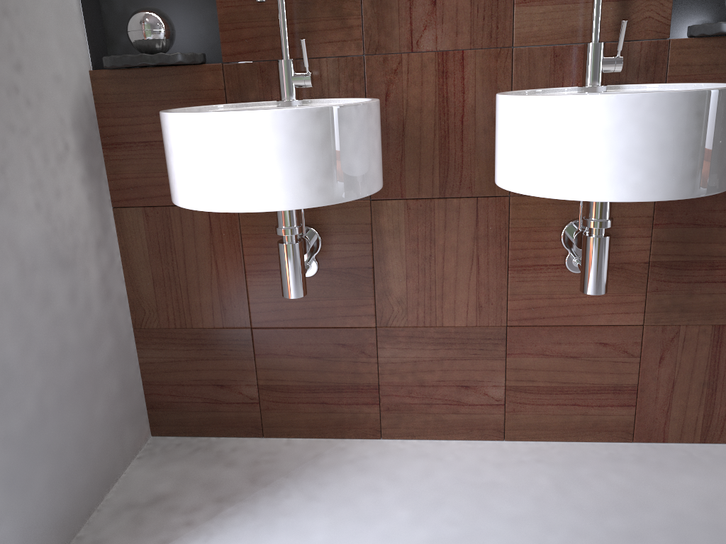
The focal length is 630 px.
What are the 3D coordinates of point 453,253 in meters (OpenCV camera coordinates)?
(0.21, -0.04, 1.47)

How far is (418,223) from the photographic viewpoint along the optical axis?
146 cm

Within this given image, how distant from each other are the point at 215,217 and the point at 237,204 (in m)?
0.47

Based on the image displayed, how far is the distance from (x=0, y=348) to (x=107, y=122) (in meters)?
0.59

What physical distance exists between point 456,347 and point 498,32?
2.38ft

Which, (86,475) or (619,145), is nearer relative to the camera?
(619,145)

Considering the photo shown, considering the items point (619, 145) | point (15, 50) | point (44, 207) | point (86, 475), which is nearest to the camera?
point (619, 145)

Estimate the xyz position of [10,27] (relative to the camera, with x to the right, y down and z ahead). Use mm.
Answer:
(-653, -453, 1164)

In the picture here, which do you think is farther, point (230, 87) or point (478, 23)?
point (230, 87)

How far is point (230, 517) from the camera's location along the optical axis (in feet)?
4.53

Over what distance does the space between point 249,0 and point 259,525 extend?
3.70 feet

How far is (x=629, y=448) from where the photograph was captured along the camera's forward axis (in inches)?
61.2

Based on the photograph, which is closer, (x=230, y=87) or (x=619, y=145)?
(x=619, y=145)

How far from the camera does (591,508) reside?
1351 millimetres

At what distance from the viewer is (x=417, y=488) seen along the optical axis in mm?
1446

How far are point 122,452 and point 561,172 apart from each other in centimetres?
122

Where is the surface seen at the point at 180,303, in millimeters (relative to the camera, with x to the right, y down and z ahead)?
(-460, 79, 1583)

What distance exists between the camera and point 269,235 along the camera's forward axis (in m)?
1.50

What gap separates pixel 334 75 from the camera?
4.52 feet

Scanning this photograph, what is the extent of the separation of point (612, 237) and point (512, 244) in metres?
0.22

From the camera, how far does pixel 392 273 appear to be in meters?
1.50

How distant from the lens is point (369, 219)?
4.81 ft

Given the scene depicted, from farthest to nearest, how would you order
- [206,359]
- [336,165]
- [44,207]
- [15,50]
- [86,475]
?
[206,359] → [86,475] → [44,207] → [15,50] → [336,165]
